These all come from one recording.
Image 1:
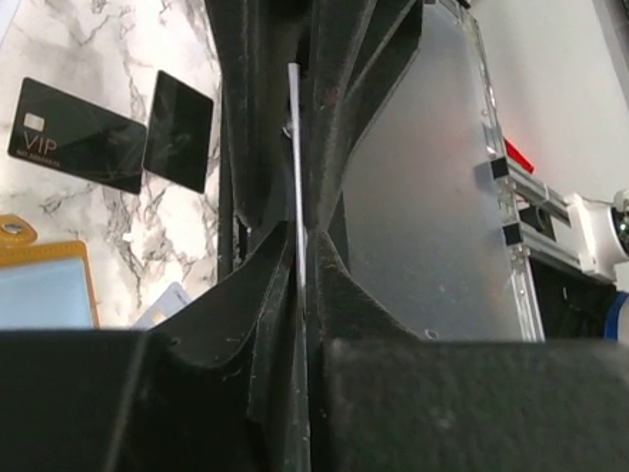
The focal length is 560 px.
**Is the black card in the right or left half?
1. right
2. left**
2

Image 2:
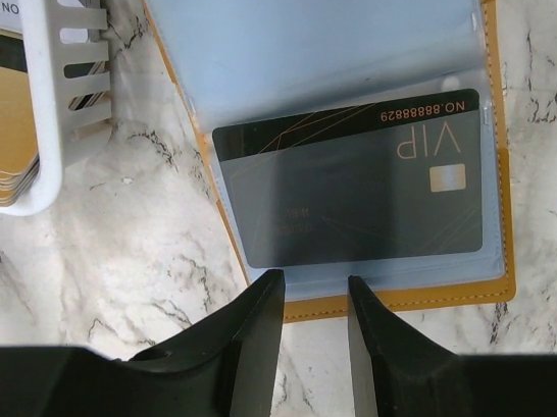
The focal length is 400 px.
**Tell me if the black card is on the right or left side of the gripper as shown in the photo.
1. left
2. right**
2

